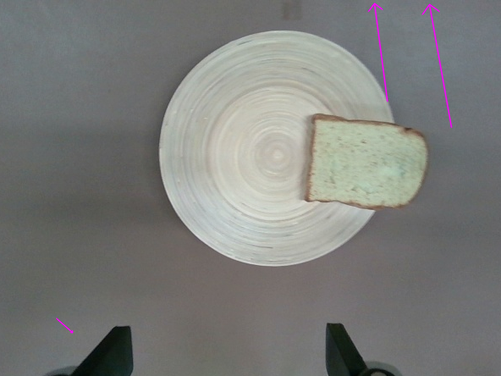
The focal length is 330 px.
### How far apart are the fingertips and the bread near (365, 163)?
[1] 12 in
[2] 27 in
[1] 12 in

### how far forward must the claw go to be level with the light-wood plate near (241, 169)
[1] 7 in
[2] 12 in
[2] 12 in

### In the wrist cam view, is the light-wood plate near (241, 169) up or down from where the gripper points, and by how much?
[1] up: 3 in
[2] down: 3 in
[1] up: 3 in

